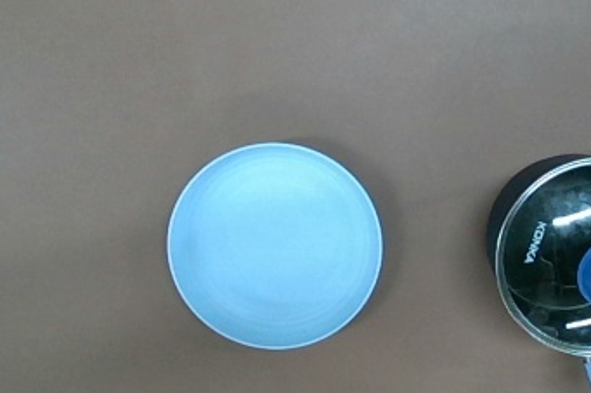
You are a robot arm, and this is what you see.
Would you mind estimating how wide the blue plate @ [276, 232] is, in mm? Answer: 200 mm
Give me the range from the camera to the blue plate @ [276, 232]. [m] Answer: 0.645 m
